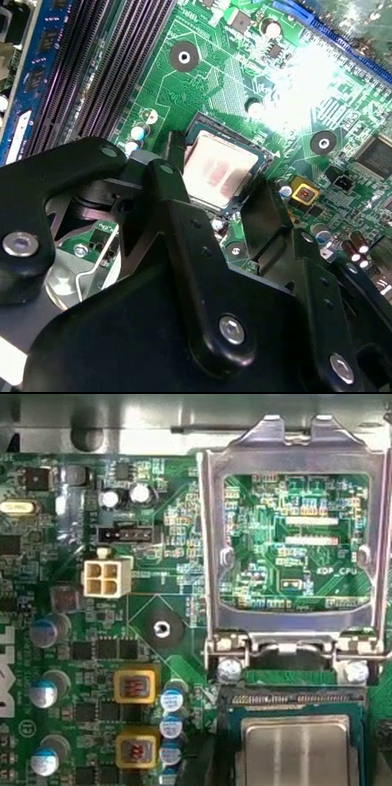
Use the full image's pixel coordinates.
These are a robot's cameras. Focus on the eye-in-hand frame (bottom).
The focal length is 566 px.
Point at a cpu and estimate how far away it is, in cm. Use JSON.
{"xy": [294, 772], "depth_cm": 15.4}
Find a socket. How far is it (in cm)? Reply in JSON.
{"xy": [291, 699], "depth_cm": 15.8}
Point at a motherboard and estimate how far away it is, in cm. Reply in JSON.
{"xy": [20, 611], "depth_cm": 16.2}
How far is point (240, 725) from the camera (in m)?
0.158
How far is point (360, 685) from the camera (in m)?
0.158
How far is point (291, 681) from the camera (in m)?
0.159
